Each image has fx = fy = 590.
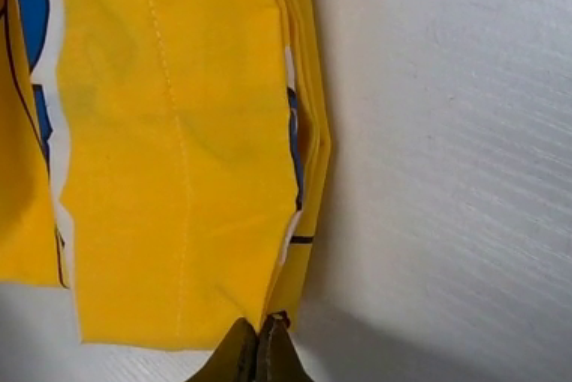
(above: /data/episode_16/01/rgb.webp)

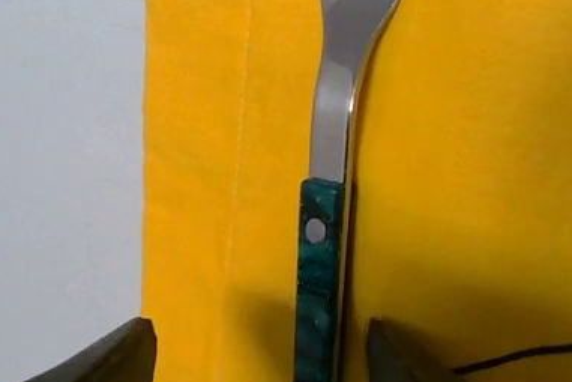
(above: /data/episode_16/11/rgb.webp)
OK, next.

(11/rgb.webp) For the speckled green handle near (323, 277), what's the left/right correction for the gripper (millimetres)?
right 16 millimetres
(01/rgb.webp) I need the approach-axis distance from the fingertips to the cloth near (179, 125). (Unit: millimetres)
~52 millimetres
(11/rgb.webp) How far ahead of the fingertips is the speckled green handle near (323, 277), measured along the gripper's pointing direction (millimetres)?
~9 millimetres
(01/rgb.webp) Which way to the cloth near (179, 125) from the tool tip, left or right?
left
